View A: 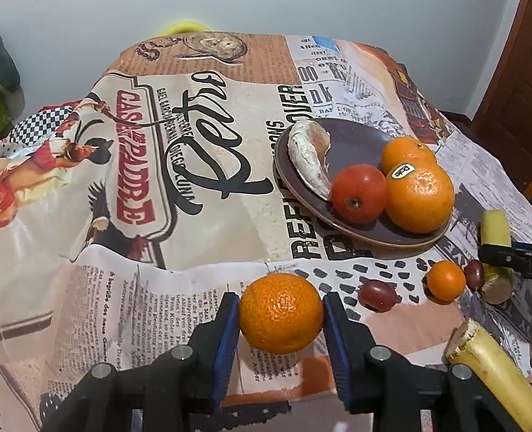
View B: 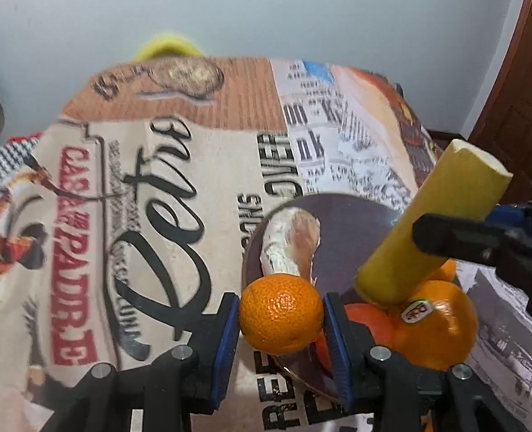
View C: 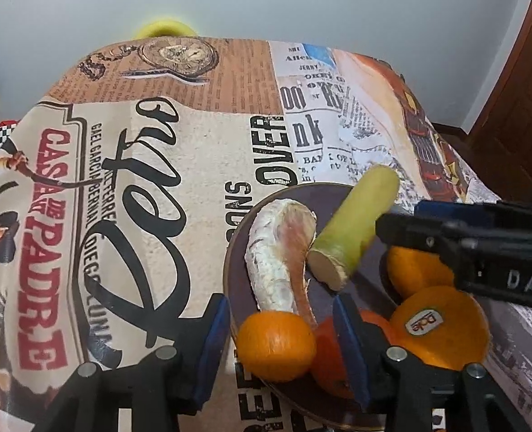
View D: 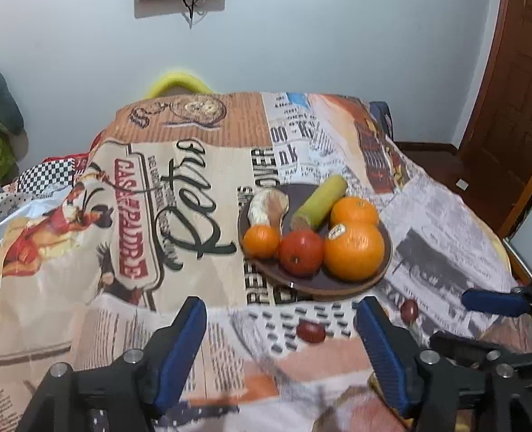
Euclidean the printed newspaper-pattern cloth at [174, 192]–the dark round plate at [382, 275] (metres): 0.300
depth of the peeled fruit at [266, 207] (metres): 0.339
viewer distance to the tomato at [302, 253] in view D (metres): 0.271
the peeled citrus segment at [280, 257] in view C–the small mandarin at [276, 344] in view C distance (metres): 0.057
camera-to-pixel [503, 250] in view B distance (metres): 0.071
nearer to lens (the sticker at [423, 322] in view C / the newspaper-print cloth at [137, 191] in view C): sticker
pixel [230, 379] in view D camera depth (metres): 0.206
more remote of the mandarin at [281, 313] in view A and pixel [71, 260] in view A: pixel [71, 260] in view A
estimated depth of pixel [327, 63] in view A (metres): 0.465
